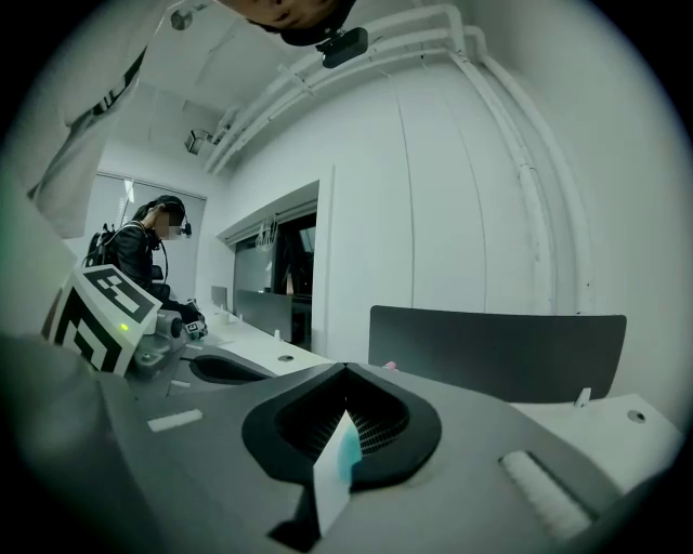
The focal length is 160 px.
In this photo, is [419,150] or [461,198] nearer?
[461,198]

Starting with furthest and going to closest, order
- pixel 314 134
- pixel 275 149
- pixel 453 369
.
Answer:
pixel 275 149, pixel 314 134, pixel 453 369

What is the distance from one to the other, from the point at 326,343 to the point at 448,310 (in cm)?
65.4

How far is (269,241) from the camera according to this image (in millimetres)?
1598

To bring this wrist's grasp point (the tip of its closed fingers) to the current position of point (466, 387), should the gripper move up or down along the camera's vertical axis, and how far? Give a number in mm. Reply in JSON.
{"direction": "down", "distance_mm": 238}

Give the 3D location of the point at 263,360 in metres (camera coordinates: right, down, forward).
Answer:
(-0.333, 0.329, 0.567)

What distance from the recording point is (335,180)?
93.6 cm

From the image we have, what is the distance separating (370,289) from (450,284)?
356mm

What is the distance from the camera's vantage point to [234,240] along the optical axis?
2091 millimetres

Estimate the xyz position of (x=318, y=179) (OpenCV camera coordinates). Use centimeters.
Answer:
(-19.4, -67.7, 99.9)

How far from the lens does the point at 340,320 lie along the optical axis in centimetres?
85.2

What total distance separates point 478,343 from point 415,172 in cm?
77.0

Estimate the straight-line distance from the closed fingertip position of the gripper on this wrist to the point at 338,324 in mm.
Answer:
776

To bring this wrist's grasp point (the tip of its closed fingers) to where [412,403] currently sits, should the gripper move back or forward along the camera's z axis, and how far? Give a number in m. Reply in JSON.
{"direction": "back", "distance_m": 0.049}

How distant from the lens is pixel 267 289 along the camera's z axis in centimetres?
173.2

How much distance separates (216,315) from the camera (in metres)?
1.214

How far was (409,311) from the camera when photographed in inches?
16.99

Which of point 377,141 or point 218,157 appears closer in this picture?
point 377,141

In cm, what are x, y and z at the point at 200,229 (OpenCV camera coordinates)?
(-223.4, -74.0, 193.3)

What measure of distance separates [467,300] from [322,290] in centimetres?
70.5

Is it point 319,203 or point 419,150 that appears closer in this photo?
point 419,150

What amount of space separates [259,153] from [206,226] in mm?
1371

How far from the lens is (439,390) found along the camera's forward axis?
65mm

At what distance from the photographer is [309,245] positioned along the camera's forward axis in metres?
1.618

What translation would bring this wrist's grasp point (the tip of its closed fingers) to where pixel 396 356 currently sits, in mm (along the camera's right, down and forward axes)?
(153, 178, 337)

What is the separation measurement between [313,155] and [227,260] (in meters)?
2.175

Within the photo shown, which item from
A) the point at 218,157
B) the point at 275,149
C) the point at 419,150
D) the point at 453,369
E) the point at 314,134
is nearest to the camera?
the point at 453,369
